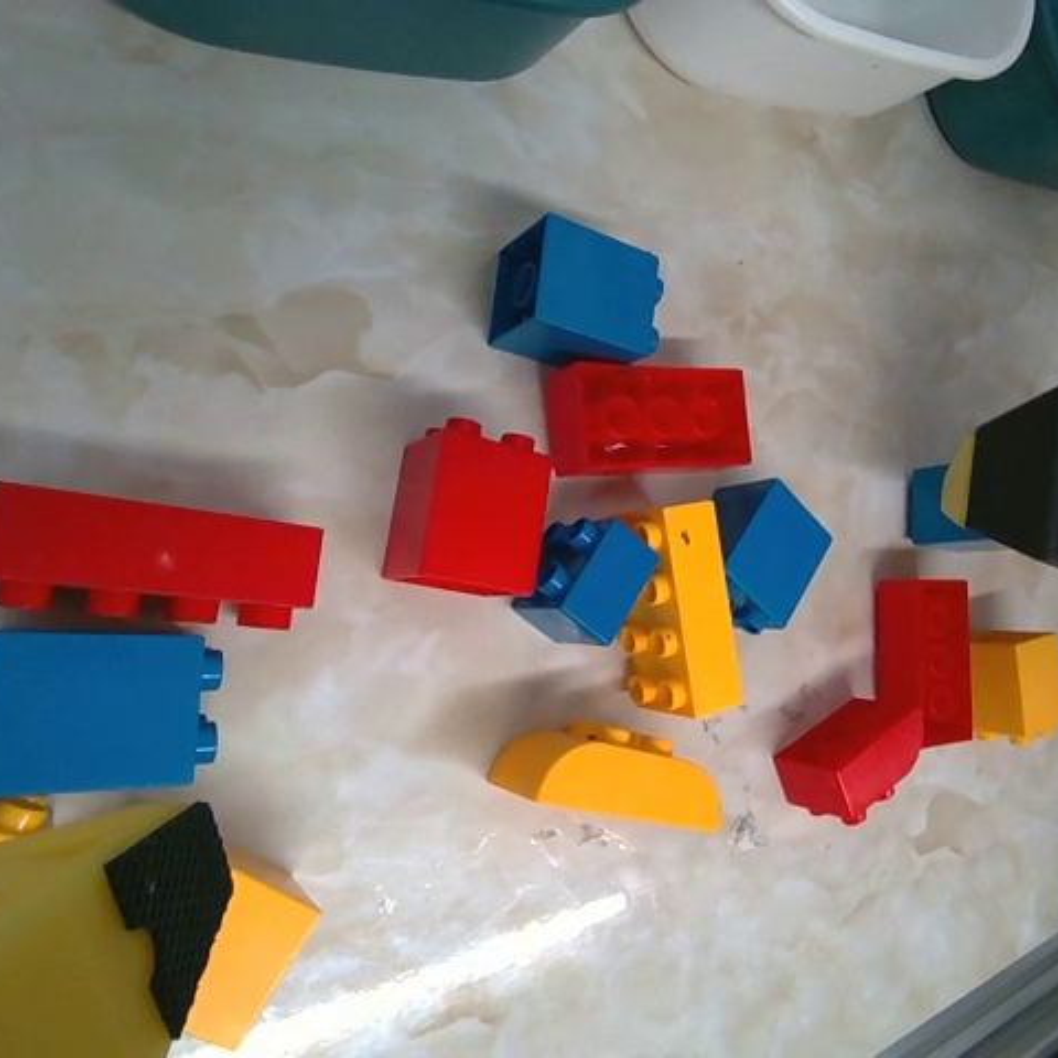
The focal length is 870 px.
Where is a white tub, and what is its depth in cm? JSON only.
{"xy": [834, 56], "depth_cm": 27.5}
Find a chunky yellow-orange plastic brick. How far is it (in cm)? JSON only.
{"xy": [607, 770], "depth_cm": 23.9}
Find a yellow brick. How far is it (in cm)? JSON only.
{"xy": [682, 649], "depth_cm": 25.7}
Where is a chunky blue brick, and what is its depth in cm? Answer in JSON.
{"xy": [84, 710], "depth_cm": 17.3}
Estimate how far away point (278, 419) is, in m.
0.23
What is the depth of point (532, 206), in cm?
27.3
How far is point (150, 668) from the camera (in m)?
0.18
